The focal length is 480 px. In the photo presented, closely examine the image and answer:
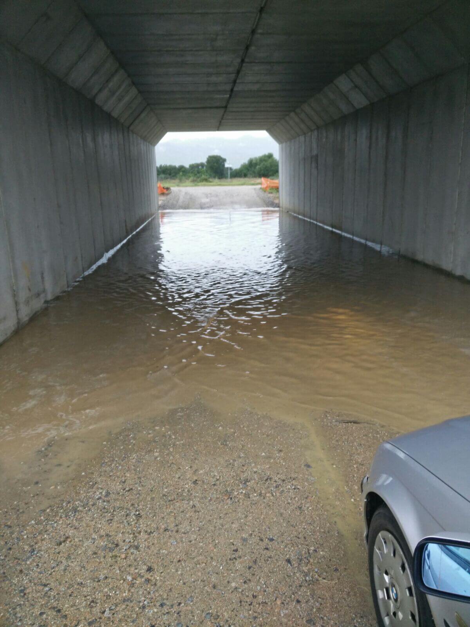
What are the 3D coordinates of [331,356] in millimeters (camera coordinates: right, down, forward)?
(1102, 488, 5492)

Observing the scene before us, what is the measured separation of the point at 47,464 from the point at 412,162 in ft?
33.0

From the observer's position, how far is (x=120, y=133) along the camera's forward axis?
1619cm

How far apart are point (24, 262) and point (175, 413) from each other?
12.9 ft

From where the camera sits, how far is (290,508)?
298 centimetres

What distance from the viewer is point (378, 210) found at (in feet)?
43.0

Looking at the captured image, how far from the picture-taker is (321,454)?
3.58m

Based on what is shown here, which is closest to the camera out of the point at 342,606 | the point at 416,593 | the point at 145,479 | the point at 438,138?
the point at 416,593

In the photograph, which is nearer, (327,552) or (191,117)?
(327,552)

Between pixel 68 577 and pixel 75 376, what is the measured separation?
9.39 ft

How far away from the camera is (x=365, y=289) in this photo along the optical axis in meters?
8.60

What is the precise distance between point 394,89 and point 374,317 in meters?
7.19

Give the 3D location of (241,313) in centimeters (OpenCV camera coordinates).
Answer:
(9, 0, 726)

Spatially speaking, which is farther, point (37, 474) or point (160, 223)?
point (160, 223)

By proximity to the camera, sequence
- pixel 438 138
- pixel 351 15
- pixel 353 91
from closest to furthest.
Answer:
pixel 351 15, pixel 438 138, pixel 353 91

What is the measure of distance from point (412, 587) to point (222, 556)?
3.70ft

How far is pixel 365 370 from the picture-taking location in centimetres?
506

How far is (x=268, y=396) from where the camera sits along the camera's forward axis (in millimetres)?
4562

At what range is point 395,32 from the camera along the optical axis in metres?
8.94

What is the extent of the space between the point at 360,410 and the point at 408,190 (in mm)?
8272

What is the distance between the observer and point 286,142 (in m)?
25.4

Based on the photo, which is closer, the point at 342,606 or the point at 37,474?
the point at 342,606

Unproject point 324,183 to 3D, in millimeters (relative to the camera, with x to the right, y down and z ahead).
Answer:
(3459, -5025, 18750)
